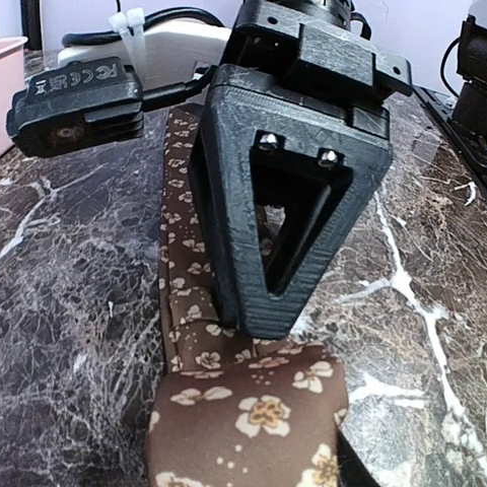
Input: how far do my fingers have to go to hit the fabric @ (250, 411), each way
Report lengths in cm. Digits only. Use signs: + is left and down and forward.
Output: +0.4, -3.3, -1.9
